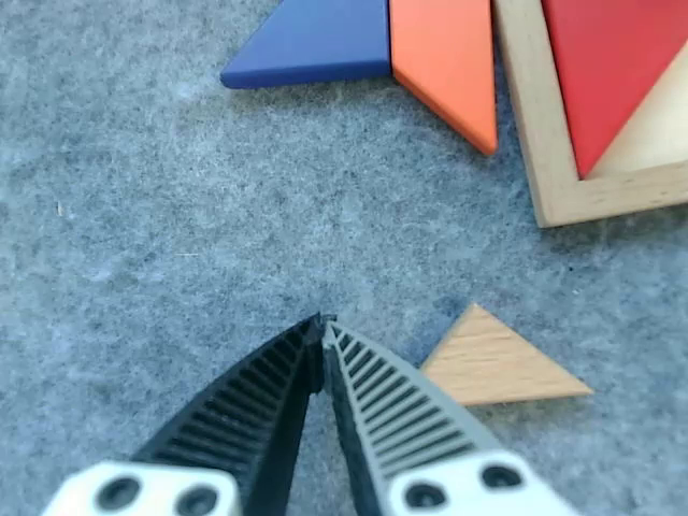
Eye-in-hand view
What's the straight distance from the blue triangle at pixel (317, 48) over to the bare wood triangle at pixel (495, 360)? Answer in centimeters.
8.9

How far into the scene is the bare wood triangle at pixel (495, 360), counting from the camera? Answer in centimeters.
11.5

Check whether the distance from the camera to the spot at (671, 428) exceeds 8 cm. Answer yes or no.
Yes.

